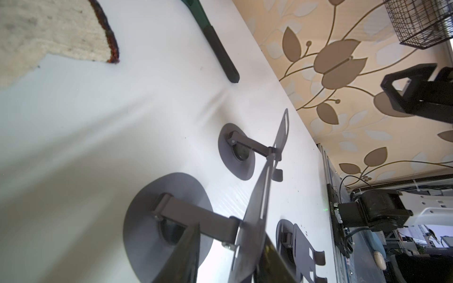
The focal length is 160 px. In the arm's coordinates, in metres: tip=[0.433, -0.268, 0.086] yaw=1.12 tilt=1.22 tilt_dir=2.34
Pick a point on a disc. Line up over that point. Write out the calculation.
Disc: at (148, 250)
Going straight down, the gripper lands at: (173, 239)
Offset right in the image ≈ -0.018 m
Offset up in the image ≈ -0.006 m
Image right, in the arm's axes = (cos(yaw), sin(yaw)) = (cos(1.12), sin(1.12)) = (0.436, 0.900)
Image up, in the arm's axes = (-sin(yaw), cos(yaw)) = (-0.900, 0.436)
Move = offset right × image right + offset up × image up = -0.018 × (0.436, 0.900) + (-0.006) × (-0.900, 0.436) = (-0.002, -0.019) m
New position = tip + move = (0.433, -0.268) + (-0.002, -0.019) = (0.431, -0.287) m
Distance to move = √((-0.002)² + (-0.019)²) = 0.019 m
Already lined up (within 0.02 m)? 0.019 < 0.02, so yes
